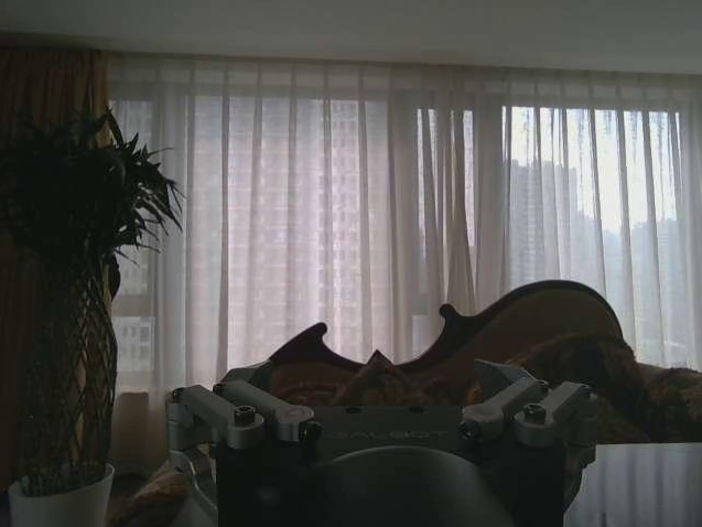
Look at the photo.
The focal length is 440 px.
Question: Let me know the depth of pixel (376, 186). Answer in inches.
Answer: About 97.6 inches from the camera.

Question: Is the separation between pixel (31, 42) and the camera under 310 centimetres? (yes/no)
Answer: yes

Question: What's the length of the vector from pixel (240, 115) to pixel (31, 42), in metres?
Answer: Best guess: 1.063 metres.

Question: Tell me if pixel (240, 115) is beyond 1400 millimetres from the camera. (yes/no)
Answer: yes

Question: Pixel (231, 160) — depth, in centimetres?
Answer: About 242.9 centimetres from the camera.

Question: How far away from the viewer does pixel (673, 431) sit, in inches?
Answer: It's 54.6 inches away.

